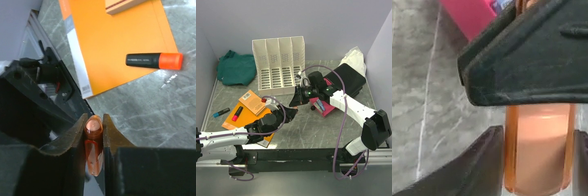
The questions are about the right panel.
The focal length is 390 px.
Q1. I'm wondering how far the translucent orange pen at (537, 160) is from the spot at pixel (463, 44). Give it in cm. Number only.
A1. 27.2

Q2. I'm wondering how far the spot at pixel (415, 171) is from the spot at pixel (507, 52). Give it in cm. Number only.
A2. 22.6

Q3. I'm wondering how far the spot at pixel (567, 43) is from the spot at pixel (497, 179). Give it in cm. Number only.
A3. 4.9

